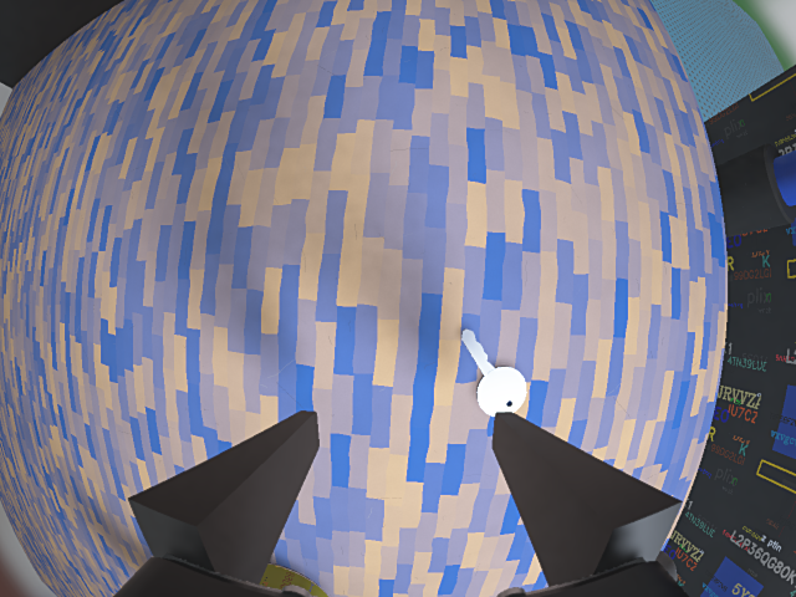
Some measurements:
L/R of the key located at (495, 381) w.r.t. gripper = Right.
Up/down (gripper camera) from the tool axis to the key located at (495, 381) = Up.
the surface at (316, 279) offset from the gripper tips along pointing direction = 4.2 cm.
